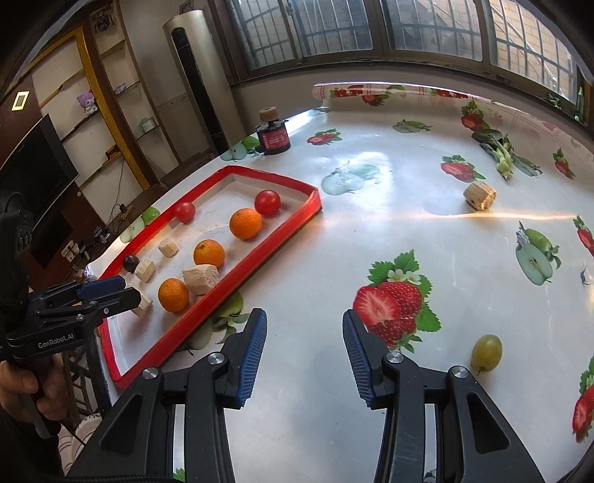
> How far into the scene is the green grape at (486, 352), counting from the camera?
10.9 centimetres
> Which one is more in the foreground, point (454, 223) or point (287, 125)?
point (454, 223)
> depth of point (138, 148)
142.1 centimetres
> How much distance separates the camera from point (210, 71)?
129.4 centimetres
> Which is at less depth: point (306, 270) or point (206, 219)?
point (306, 270)
